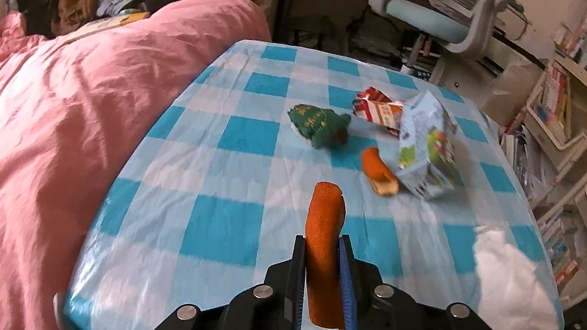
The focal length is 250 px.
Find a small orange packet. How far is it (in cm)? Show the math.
Location: (377, 169)
Edge pixels: (363, 150), (392, 195)
Apparent size = sqrt((392 - 363)^2 + (195 - 150)^2) = 54 px
Actual size: about 5.2 cm
Distance = focal length * actual size / apparent size = 250 * 5.2 / 54 = 24.1 cm
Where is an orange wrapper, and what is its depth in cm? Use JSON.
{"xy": [325, 241], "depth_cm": 11.3}
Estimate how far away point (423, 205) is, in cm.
22.9
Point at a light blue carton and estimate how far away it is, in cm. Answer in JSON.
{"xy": [428, 145], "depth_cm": 21.4}
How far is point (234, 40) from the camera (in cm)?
40.5
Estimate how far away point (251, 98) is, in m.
0.283
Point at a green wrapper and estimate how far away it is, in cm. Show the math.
Location: (320, 123)
Edge pixels: (290, 122), (347, 133)
Apparent size = sqrt((347 - 290)^2 + (133 - 122)^2) = 58 px
Actual size: about 5.9 cm
Distance = focal length * actual size / apparent size = 250 * 5.9 / 58 = 25.4 cm
